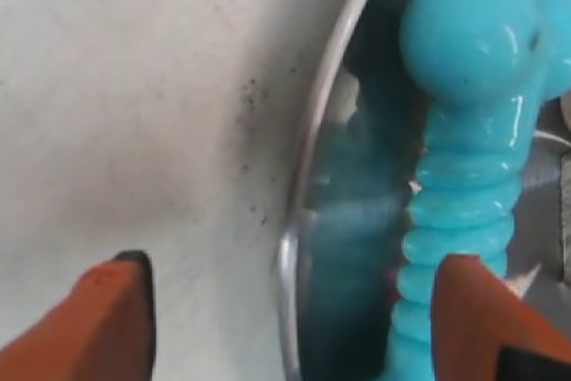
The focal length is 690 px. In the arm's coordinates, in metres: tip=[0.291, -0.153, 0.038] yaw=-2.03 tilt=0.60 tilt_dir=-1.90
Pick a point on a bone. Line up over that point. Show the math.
Bone: at (471, 134)
Going straight down, the gripper lands at: (197, 221)
Offset right in the picture ~ 0.055 m
Offset up in the picture ~ 0.017 m
Picture right, in the arm's axes = (cos(yaw), sin(yaw)) = (cos(-2.03), sin(-2.03)) = (-0.443, -0.896)
Picture up, in the arm's axes = (-sin(yaw), cos(yaw)) = (0.896, -0.443)
Move = offset right * picture right + offset up * picture up = 0.055 * (-0.443, -0.896) + 0.017 * (0.896, -0.443) = (-0.009, -0.057) m
New position = tip + move = (0.291, -0.153) + (-0.009, -0.057) = (0.282, -0.210) m
Length of the move = sqrt((-0.009)**2 + (-0.057)**2) = 0.058 m
Lined up already (within 0.02 m)? 0.058 >= 0.02, so no
